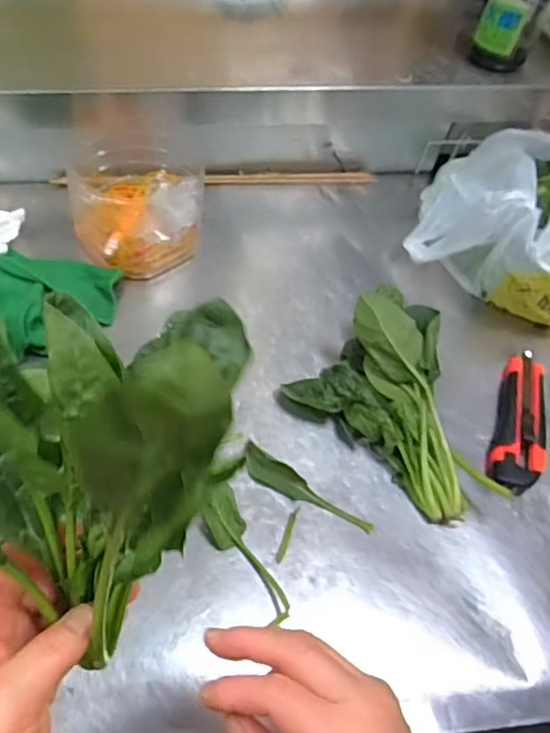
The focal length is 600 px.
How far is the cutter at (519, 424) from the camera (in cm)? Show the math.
Opposite edges: (516, 355), (515, 495)
Actual size parallel to the image plane ≈ 12.9 cm
Apparent size = √((516 − 515)² + (495 − 355)²) = 140 px
Distance = focal length × actual size / apparent size = 600 × 12.9 / 140 = 55.3 cm
